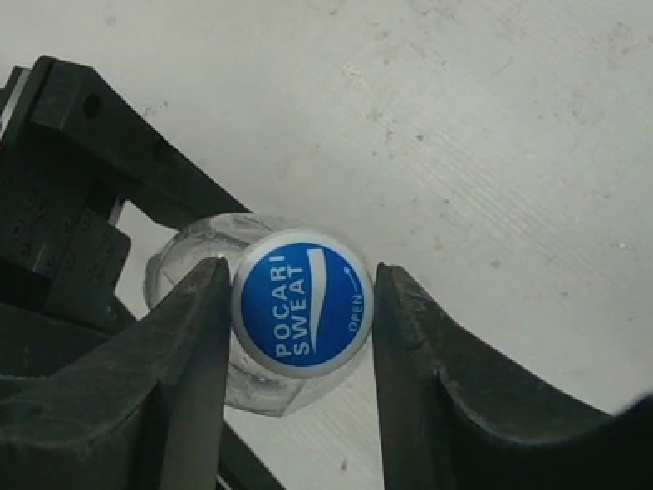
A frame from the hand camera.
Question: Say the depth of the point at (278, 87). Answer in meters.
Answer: ~0.497 m

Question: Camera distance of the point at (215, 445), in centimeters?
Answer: ~12.7 cm

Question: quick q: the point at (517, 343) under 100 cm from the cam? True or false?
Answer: True

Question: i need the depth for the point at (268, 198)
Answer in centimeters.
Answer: ~49.1 cm

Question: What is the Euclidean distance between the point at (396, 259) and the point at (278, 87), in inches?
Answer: ~5.8 in

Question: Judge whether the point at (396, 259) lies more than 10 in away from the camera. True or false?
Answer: True

